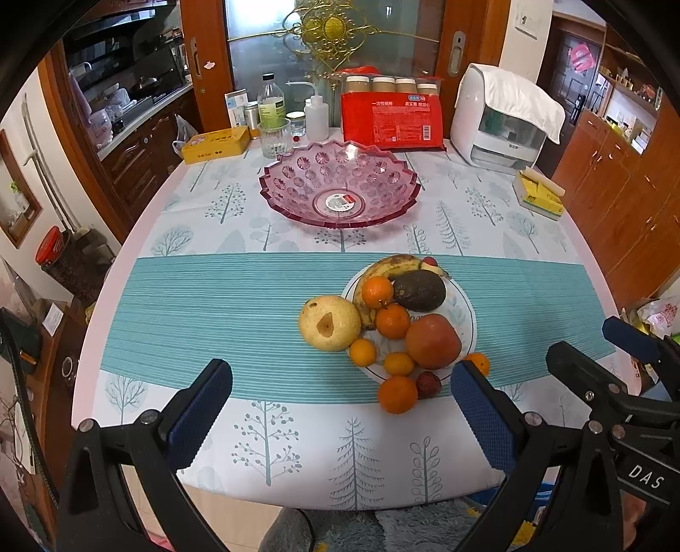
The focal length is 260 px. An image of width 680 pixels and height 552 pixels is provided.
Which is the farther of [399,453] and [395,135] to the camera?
[395,135]

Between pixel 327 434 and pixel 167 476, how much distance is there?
0.258 metres

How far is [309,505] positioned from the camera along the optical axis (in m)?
0.218

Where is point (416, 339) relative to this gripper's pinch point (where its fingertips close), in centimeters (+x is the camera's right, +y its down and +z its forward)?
(8.9, 2.5, 15.6)

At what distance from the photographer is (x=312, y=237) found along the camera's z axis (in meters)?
0.429

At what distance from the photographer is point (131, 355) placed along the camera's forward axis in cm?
30.1

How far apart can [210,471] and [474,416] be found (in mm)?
308

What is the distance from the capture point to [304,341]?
1.086 ft

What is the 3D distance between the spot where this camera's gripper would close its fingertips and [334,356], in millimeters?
197

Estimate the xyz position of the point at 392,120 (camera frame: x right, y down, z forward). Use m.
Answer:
(0.131, -0.404, 0.528)

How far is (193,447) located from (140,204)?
1.666 m

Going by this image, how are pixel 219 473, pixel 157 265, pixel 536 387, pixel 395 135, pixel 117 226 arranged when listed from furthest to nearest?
pixel 117 226, pixel 395 135, pixel 157 265, pixel 536 387, pixel 219 473

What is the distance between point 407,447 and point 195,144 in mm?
811

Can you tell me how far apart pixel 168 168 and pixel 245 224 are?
1.559 metres

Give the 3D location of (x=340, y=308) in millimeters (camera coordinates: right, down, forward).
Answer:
(2, 23, 294)

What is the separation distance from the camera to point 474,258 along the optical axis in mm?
415

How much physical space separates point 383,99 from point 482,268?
1.448 feet

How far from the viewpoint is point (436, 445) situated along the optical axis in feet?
0.845

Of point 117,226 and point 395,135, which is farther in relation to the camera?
point 117,226

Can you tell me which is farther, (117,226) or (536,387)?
(117,226)

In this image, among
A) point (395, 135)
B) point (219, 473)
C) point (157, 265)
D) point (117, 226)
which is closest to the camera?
point (219, 473)

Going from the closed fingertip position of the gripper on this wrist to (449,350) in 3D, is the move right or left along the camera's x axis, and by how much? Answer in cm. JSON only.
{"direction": "right", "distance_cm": 12.6}

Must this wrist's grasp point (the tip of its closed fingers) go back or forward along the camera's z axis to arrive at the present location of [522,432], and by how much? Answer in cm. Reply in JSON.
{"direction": "back", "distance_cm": 7.4}

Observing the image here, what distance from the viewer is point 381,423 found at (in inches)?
10.85

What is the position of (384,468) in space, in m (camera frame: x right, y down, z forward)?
(0.053, 0.206, 0.245)

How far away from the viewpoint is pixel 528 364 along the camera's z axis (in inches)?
12.16

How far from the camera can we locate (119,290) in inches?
14.28
